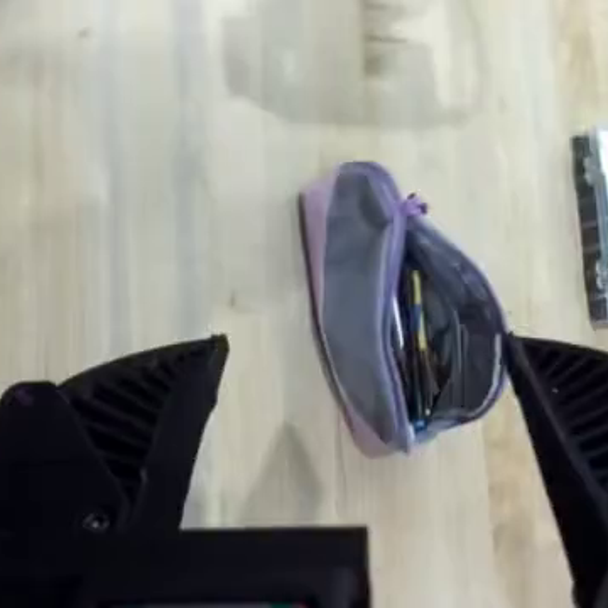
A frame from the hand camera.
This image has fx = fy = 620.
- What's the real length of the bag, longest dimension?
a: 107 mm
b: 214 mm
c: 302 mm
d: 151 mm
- b: 214 mm
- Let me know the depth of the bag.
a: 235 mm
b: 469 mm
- b: 469 mm
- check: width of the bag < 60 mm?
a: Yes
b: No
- b: No
